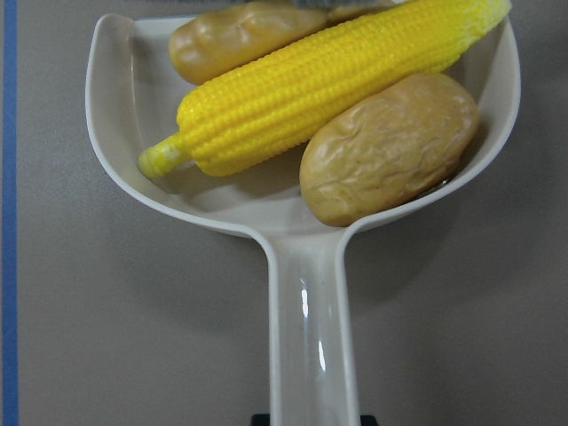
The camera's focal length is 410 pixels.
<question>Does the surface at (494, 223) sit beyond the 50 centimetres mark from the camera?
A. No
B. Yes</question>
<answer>A</answer>
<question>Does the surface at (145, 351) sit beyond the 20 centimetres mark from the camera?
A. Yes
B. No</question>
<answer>A</answer>
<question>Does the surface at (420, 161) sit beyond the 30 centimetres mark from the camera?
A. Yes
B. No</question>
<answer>B</answer>
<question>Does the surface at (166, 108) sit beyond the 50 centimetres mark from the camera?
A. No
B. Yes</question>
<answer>A</answer>
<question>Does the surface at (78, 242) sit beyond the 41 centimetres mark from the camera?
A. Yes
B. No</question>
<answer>B</answer>
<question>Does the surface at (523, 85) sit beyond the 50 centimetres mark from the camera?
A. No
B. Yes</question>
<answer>A</answer>
